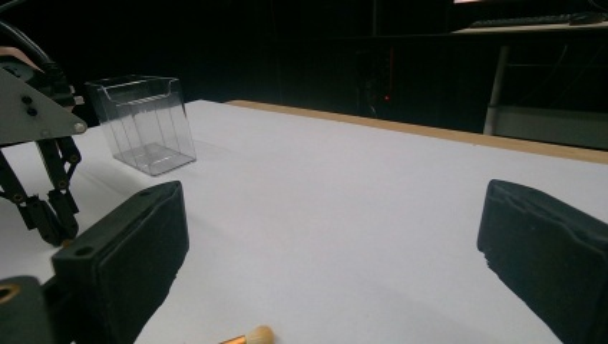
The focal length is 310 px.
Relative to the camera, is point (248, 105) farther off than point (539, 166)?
yes
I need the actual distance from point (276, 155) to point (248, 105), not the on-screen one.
about 360mm
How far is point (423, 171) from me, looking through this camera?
about 325mm
